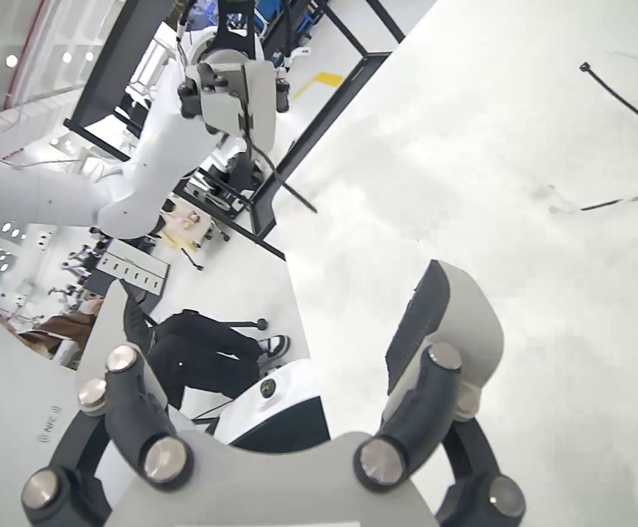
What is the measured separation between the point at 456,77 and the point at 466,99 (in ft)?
0.170

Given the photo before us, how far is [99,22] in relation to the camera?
3533 mm

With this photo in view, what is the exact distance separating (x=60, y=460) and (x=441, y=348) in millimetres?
97

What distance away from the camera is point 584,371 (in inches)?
6.37

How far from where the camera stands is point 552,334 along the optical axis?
0.179 metres

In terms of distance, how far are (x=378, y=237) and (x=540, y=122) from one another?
166 mm

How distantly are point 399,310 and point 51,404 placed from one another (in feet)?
1.209

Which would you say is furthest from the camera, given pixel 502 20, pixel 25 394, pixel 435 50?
pixel 435 50

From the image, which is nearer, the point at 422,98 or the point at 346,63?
the point at 422,98

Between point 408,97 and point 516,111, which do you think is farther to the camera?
point 408,97

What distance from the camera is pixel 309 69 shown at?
9.561 ft

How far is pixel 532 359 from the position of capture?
180 mm

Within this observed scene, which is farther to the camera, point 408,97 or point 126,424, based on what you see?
point 408,97

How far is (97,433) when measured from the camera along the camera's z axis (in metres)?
0.070

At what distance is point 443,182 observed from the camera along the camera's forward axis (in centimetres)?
28.9

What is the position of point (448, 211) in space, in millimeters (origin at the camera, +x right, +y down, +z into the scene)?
(111, -43, 271)

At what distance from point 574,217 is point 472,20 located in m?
0.338

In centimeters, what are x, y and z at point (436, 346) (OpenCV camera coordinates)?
(2.8, 2.1, 7.7)

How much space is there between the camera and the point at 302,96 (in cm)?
271.2

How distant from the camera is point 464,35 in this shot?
1.228 ft

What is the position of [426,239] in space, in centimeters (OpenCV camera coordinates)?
(9.2, -1.7, 27.2)

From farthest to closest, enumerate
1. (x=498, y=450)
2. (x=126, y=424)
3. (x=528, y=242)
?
1. (x=528, y=242)
2. (x=498, y=450)
3. (x=126, y=424)

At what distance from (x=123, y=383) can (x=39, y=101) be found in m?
5.495
